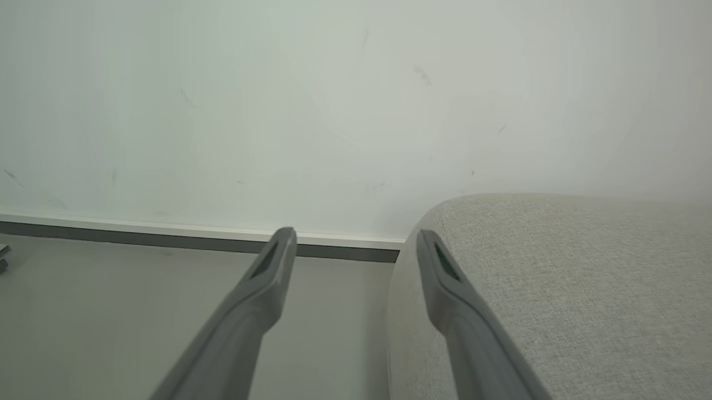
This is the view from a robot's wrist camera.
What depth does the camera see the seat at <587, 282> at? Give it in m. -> Approx. 0.237 m
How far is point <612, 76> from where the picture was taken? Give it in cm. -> Approx. 51.2 cm
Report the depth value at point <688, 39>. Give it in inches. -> Approx. 18.5 in
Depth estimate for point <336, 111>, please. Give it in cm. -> Approx. 57.5 cm
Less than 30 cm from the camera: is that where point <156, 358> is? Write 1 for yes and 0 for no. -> 0
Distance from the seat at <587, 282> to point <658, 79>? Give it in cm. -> Approx. 50.7 cm
